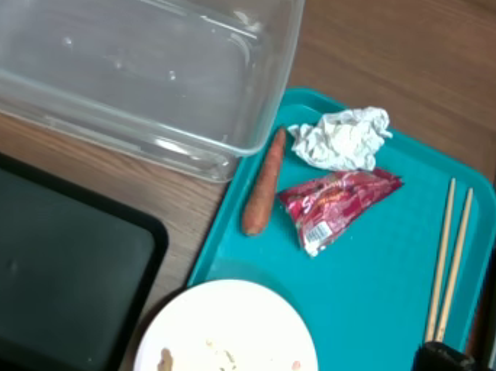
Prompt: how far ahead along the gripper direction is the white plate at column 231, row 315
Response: Approx. 30.5 cm.

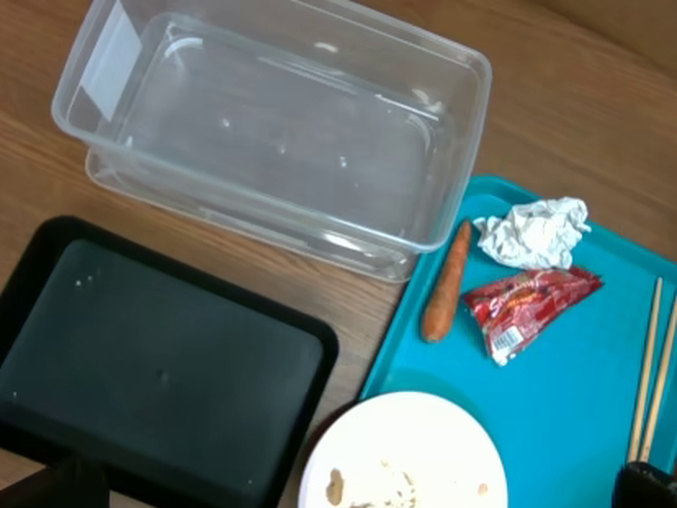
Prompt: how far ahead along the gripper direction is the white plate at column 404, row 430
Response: Approx. 30.6 cm.

